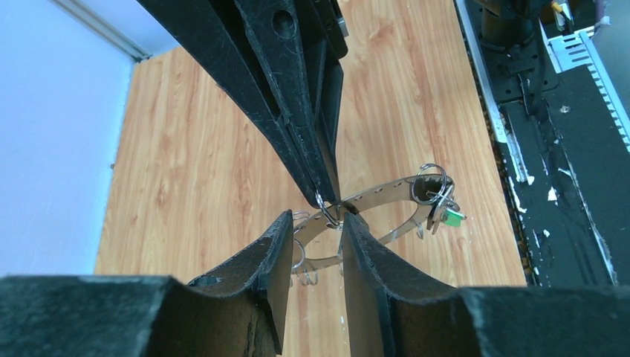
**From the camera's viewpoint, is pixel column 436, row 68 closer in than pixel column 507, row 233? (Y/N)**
N

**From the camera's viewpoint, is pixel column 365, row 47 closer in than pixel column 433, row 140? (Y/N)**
N

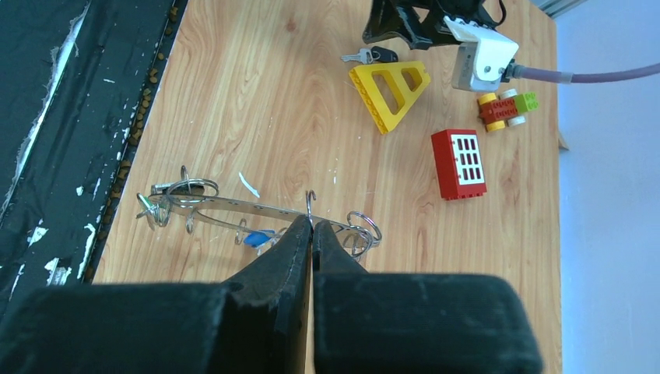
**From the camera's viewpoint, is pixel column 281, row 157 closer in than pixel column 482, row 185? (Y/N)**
Y

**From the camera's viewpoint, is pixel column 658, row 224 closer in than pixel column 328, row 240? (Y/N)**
N

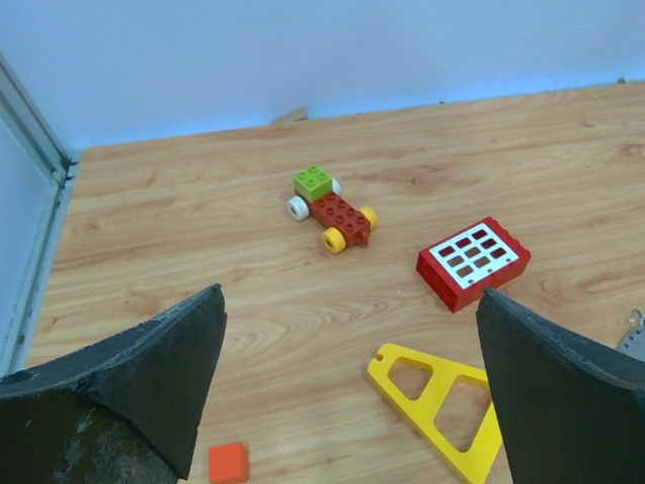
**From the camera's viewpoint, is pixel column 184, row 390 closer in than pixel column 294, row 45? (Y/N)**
Y

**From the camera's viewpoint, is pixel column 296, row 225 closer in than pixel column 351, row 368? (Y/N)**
N

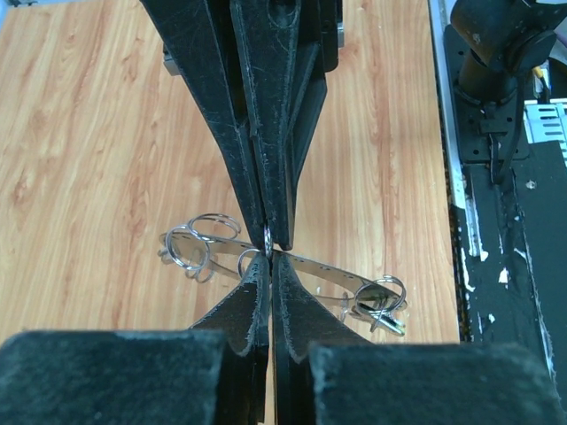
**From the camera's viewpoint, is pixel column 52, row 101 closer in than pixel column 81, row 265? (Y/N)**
N

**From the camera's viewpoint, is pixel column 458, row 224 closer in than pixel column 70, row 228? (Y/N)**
Y

